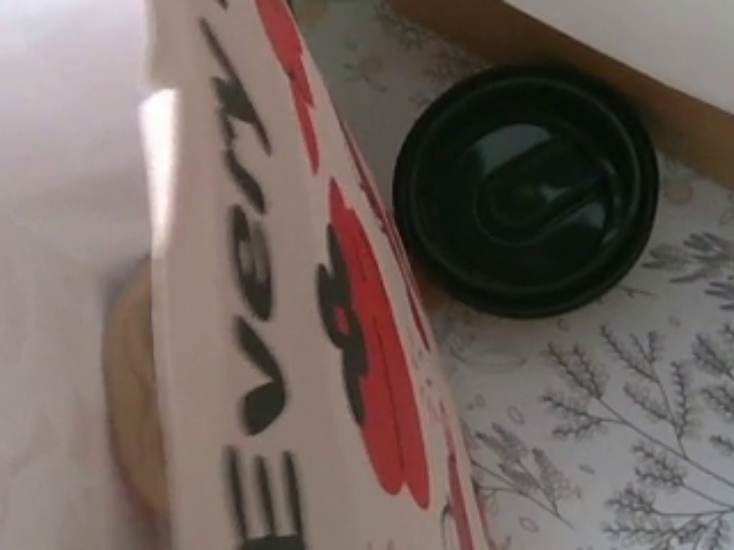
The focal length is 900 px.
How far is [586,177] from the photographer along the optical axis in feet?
1.021

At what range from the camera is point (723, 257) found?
1.076 feet

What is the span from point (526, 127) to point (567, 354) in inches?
3.24

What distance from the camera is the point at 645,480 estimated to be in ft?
1.025

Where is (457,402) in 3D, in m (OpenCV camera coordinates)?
(0.032, 0.046, 0.332)

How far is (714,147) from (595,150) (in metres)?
0.041

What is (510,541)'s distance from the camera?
315 mm

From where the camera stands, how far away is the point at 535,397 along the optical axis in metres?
0.327

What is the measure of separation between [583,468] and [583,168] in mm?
103

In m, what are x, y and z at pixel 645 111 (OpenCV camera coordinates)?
(0.097, -0.058, 0.318)

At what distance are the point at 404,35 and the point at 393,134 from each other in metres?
0.046

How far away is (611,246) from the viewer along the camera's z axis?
30.8 centimetres

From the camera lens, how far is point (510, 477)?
32.1 cm

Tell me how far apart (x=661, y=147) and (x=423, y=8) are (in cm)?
10.8

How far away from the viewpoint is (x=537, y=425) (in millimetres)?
324

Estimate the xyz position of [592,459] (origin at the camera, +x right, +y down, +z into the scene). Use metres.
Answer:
(0.077, 0.063, 0.318)

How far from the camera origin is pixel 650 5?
0.312 meters

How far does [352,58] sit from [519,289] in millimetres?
132
